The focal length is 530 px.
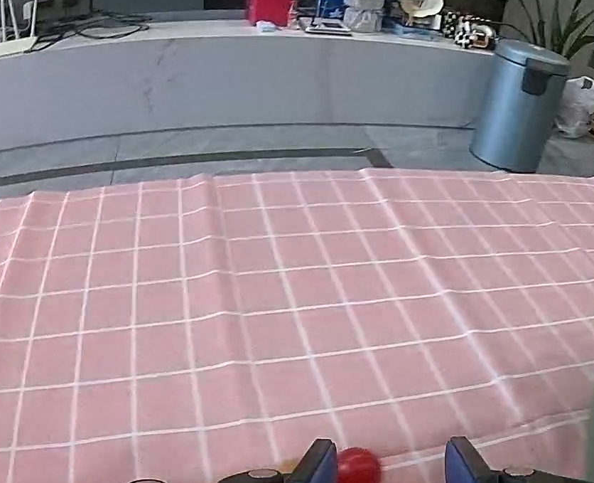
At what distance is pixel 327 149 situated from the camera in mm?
1564

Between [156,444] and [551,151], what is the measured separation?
73.95 inches

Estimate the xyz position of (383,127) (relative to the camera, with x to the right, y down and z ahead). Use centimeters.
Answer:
(27.9, -38.6, 174.8)

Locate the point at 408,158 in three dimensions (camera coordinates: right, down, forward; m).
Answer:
(0.326, -0.252, 1.562)

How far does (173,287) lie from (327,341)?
123 millimetres

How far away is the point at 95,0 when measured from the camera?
154.4 centimetres

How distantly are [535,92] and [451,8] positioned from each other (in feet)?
1.931

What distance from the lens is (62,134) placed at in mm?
1512

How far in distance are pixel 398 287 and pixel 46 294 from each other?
271mm

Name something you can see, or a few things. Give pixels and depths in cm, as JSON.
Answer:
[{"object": "small red fruit", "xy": [357, 472], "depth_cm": 24.2}, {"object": "low white counter", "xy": [174, 77], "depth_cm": 151.0}, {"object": "metal bin", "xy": [520, 106], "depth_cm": 144.6}, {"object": "pink checked cloth", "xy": [245, 312], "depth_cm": 36.6}]

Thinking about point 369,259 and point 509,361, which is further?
point 369,259

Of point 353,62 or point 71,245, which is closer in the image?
point 71,245

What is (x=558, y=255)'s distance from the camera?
456 millimetres

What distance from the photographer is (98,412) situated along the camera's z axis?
0.288 m

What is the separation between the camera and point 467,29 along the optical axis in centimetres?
169.7

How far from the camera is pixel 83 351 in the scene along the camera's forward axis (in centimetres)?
32.8

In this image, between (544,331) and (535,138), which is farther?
(535,138)

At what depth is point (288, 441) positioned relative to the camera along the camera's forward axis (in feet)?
0.916
